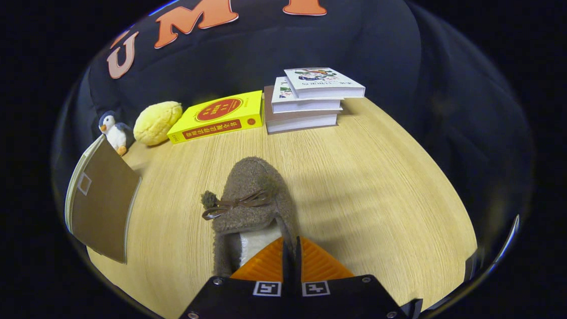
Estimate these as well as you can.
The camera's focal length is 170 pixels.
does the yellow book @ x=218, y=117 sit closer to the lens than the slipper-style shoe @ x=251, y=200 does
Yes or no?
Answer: no
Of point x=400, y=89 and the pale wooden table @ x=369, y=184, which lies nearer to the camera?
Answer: The closer one is the pale wooden table @ x=369, y=184.
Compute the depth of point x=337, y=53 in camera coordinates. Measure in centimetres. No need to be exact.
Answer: 47 centimetres from the camera.
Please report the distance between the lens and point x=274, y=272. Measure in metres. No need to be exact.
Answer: 0.08 metres or so.
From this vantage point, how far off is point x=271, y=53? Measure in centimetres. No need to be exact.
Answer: About 47 centimetres.
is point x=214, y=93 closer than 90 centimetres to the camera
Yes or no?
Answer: yes
